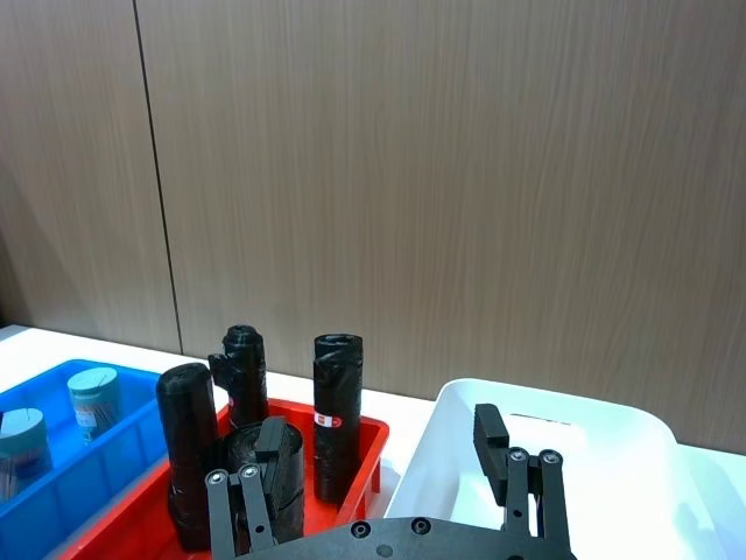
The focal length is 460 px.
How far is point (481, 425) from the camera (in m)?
0.148
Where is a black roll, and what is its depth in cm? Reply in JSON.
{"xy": [338, 364], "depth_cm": 41.0}
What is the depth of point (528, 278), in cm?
54.0
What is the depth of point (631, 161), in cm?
47.1
